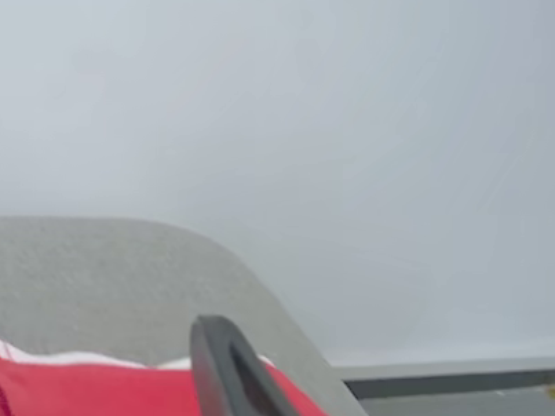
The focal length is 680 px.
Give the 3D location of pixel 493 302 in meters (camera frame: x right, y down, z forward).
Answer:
(0.243, 0.113, 0.873)

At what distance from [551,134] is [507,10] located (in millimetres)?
154

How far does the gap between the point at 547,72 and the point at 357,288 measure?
26.2 cm

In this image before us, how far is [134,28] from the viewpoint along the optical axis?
542mm

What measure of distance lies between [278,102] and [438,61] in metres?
0.152

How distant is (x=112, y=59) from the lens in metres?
0.543

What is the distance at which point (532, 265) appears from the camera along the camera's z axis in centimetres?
87.0

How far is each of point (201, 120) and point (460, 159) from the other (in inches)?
11.01

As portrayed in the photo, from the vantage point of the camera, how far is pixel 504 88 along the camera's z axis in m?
0.732

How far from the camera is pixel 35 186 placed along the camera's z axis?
55.4 centimetres

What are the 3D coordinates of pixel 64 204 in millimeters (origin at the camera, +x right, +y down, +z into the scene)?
(-181, -7, 572)

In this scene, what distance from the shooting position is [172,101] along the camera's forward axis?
58.0cm

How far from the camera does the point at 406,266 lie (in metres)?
0.785

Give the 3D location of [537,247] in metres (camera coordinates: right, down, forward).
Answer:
(0.280, 0.049, 0.860)

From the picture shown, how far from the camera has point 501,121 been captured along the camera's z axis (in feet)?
2.460

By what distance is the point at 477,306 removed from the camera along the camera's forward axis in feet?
2.839

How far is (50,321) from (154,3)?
0.936 feet
